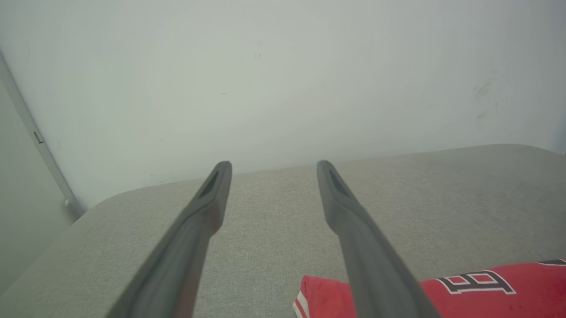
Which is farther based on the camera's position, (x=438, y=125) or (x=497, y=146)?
(x=438, y=125)

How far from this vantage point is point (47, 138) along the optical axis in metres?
0.618

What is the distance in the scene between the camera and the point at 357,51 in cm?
60.1

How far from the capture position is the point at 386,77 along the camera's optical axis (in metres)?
0.639

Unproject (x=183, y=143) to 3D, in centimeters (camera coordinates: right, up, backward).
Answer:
(-30.4, 2.6, -66.2)

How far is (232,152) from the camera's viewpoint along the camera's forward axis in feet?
2.250

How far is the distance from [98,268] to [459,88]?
3.199 feet

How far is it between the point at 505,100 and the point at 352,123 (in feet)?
1.803

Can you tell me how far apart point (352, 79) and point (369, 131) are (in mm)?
180

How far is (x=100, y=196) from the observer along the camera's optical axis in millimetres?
720

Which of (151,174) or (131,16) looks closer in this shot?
(131,16)

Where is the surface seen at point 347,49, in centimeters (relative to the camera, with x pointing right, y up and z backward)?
(17.9, 28.4, -59.7)

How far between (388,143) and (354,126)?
14.1cm

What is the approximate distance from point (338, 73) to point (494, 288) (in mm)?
555

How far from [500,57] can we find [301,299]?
913 millimetres

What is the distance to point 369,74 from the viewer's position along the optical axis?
0.629 m

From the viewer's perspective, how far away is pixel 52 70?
1.781 ft

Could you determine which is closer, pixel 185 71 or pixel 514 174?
pixel 514 174

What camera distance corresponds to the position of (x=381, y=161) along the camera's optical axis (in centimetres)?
49.4

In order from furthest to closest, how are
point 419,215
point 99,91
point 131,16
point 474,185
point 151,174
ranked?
point 151,174, point 99,91, point 131,16, point 474,185, point 419,215

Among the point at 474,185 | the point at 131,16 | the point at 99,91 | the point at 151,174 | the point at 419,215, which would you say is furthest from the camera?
the point at 151,174

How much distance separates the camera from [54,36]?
0.513 metres

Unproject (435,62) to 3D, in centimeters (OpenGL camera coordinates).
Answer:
(45.6, 26.9, -63.5)
